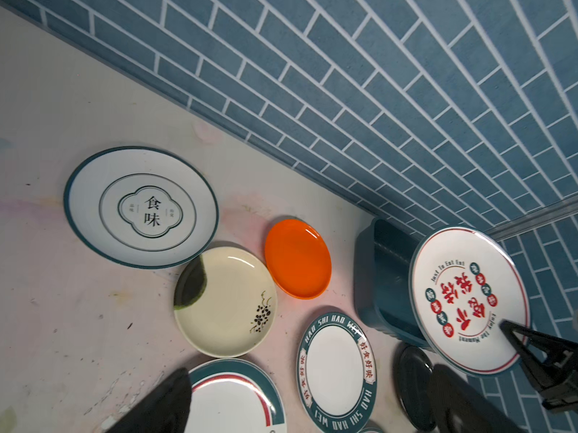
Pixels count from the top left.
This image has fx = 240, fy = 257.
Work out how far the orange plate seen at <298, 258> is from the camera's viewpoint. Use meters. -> I'd say 0.481 m.
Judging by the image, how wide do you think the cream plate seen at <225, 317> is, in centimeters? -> Probably around 15.0 cm.
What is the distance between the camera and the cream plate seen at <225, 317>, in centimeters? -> Depth: 36.6 cm.
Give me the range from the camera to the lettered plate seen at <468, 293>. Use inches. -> Looks like 13.9 in.
